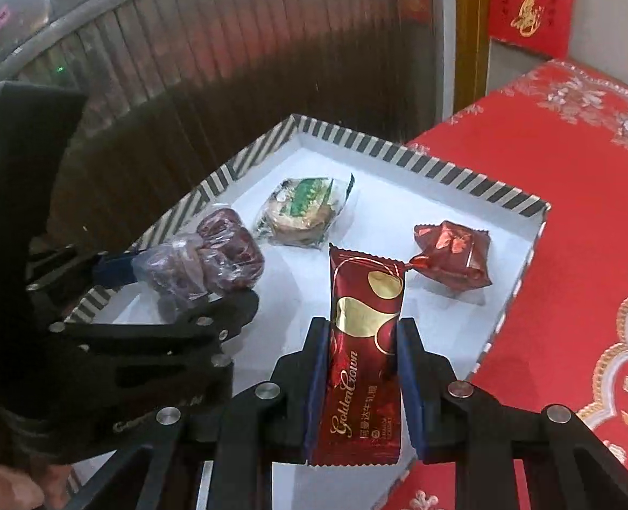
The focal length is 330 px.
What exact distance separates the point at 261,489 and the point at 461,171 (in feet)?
0.667

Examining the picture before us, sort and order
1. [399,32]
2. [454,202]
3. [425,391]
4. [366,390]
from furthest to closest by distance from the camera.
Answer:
1. [399,32]
2. [454,202]
3. [366,390]
4. [425,391]

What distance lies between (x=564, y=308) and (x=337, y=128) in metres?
0.213

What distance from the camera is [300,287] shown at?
21.0cm

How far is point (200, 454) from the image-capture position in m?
0.069

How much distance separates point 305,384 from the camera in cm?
8.4

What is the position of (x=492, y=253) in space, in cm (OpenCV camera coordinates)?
(11.4, 0.0, 19.0)

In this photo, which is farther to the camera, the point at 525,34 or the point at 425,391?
the point at 525,34

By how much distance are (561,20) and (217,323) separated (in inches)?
25.39

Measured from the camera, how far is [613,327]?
140mm

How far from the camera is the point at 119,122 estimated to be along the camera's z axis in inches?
11.83

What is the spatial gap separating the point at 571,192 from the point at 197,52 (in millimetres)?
404

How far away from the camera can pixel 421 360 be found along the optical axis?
0.091m

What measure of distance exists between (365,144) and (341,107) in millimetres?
285

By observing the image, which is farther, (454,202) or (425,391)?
(454,202)

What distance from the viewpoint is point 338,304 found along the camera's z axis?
0.386ft

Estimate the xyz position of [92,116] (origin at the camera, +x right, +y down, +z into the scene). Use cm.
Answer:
(-24.6, -14.2, 27.5)

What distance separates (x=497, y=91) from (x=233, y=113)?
1.084 feet

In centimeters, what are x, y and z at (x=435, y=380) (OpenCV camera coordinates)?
(3.2, 3.5, 8.2)

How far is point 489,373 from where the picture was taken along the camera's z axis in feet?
0.501

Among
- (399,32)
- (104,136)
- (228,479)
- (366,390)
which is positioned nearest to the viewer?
(228,479)

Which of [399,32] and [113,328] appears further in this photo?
[399,32]

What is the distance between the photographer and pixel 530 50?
0.436 meters
